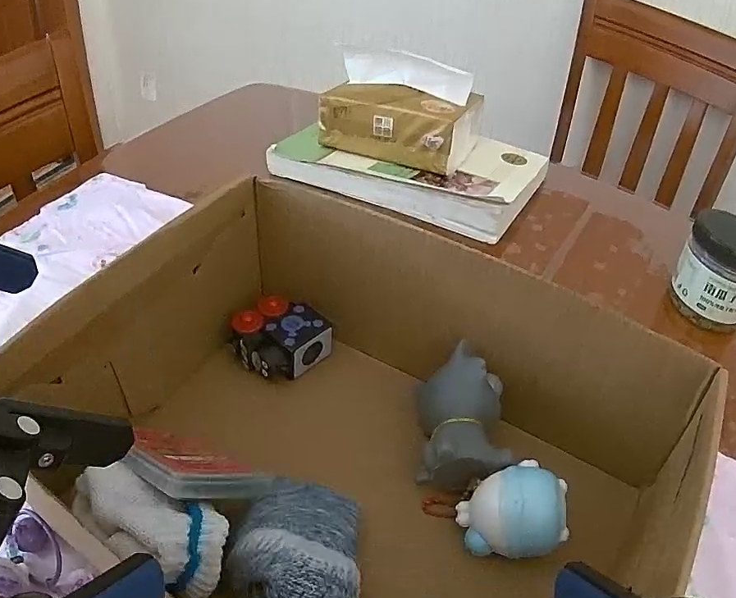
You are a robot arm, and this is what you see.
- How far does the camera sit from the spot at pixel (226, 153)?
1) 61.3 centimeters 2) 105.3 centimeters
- 1)
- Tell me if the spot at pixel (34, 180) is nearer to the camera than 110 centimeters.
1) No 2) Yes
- 2)
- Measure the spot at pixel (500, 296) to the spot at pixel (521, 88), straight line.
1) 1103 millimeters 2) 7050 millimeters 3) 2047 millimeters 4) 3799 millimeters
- 1)
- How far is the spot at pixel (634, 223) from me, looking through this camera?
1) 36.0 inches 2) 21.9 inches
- 2)
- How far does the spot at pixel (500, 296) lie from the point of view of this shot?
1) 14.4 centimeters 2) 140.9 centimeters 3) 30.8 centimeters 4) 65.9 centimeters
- 3)
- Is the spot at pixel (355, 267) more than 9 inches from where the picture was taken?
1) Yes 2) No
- 1)
